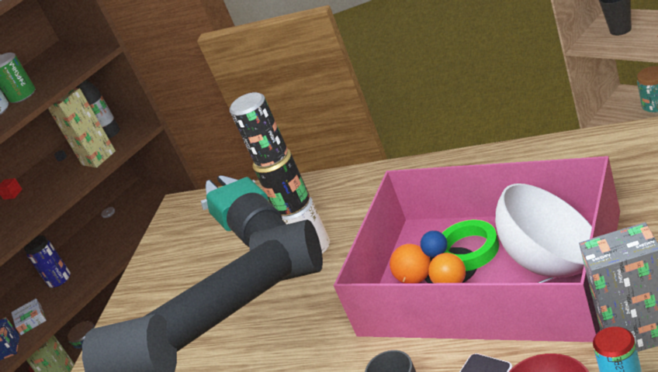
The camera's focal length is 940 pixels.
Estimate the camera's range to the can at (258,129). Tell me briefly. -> About 1.6 meters from the camera.
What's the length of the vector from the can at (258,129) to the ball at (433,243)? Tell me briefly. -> My estimate is 0.4 meters.
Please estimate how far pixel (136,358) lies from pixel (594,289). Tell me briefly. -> roughly 0.6 meters
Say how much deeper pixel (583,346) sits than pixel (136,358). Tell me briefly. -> 0.4 meters behind.
